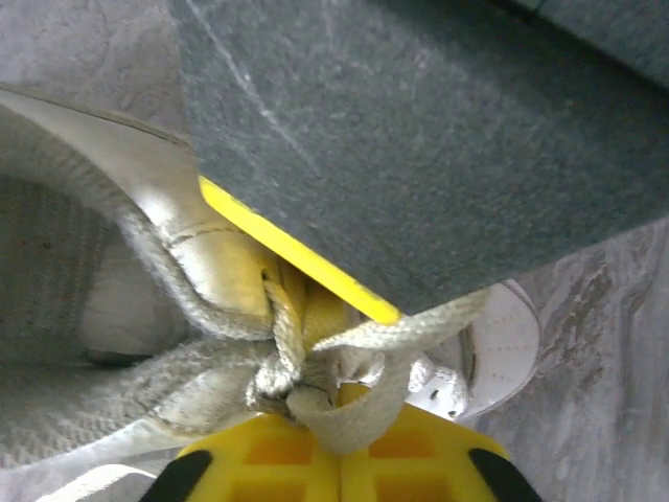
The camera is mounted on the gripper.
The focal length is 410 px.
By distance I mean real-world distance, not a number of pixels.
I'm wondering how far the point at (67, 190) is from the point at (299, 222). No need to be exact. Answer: 48 millimetres
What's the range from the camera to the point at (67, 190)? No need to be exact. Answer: 73 millimetres
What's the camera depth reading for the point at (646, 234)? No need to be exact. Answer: 335 millimetres
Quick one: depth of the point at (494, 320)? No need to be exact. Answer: 167 millimetres
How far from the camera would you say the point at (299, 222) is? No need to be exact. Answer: 55 millimetres
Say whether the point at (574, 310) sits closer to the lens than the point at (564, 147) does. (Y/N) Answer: N
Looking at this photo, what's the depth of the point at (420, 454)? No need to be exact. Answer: 69 millimetres
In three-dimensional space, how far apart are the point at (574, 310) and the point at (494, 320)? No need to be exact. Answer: 162 millimetres
